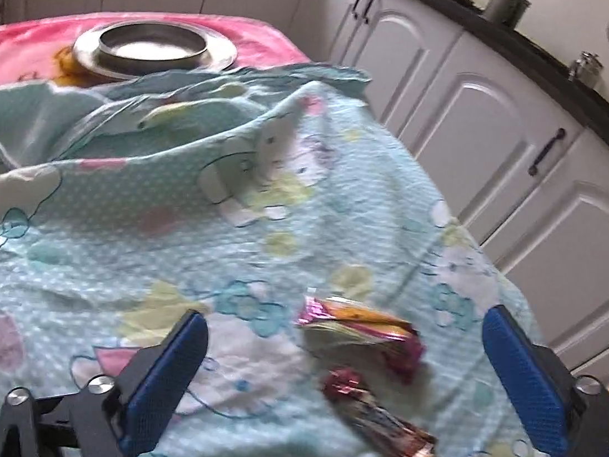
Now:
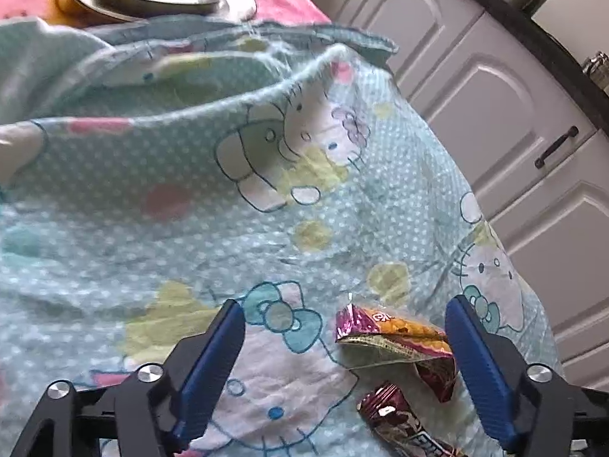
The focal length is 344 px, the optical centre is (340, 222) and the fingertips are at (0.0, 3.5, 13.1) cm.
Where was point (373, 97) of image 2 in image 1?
[344, 124]
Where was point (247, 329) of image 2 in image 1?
[221, 318]
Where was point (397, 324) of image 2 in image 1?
[350, 311]
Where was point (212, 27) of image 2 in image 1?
[195, 79]
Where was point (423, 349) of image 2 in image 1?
[375, 333]
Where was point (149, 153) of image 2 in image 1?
[143, 184]
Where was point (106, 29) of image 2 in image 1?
[106, 86]
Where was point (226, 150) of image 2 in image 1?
[205, 180]
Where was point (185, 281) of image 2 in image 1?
[172, 281]
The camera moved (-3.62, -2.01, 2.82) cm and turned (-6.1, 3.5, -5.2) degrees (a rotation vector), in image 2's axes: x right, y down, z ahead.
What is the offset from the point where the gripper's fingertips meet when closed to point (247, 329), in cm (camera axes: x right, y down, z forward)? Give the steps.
Match in image 1: (221, 318)
Lens distortion: small
Corrected for the turn = (221, 318) rotated by (6.1, -3.5, 5.2) degrees = (193, 269)
Parallax in y = 269 − 329 = -60 px
Pixels from centre = 269 − 222 = 47 px
Depth = (focal length × move down − pixels from centre × move ahead) ÷ parallax = (344 × (-2.01) − 47 × 2.82) ÷ (-60) = (-691.44 − 132.54) ÷ (-60) = -823.98 ÷ (-60) = 13.7 cm
Right of the camera ≈ -3.9 cm
Down from the camera ≈ 4.5 cm
Offset = (right, down, depth) − fingertips = (-3.9, 4.5, 13.7) − (0.0, 3.5, 13.1) = (-3.9, 1.0, 0.6) cm
Is that point where the fingertips would close? maybe
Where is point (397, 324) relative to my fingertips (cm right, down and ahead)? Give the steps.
Match in image 1: (350, 311)
Lens distortion: small
Corrected for the turn = (350, 311) rotated by (6.1, -3.5, 5.2) degrees = (323, 273)
Parallax in x = 323 − 397 = -74 px
Pixels from centre = 323 − 340 = -17 px
Depth = (focal length × move right − pixels from centre × move ahead) ÷ parallax = (344 × (-3.62) − (-17) × 2.82) ÷ (-74) = (-1245.28 − (-47.94)) ÷ (-74) = -1197.34 ÷ (-74) = 16.2 cm
Right of the camera ≈ 2.8 cm
Down from the camera ≈ 5.0 cm
Offset = (right, down, depth) − fingertips = (2.8, 5.0, 16.2) − (0.0, 3.5, 13.1) = (2.8, 1.5, 3.1) cm
Is that point where the fingertips would close? no
